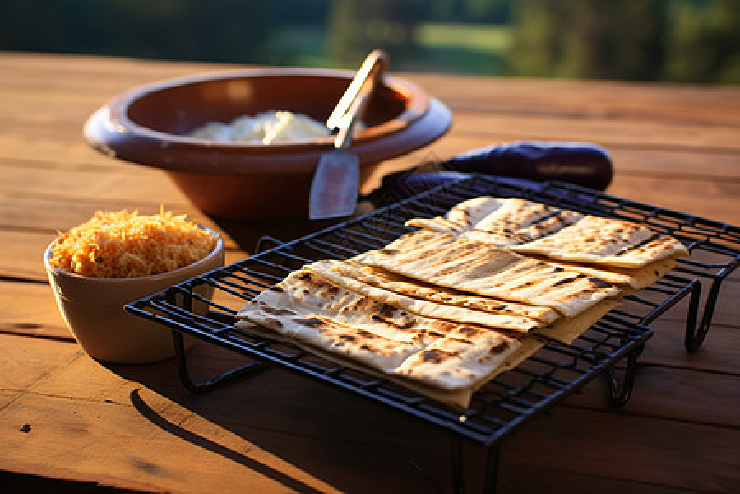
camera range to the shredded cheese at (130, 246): 84.9 centimetres
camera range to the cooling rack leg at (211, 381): 84.8 centimetres
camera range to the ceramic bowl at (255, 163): 98.1 centimetres
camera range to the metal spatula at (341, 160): 98.7 centimetres
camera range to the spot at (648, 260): 81.2 centimetres
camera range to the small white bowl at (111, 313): 84.1 centimetres
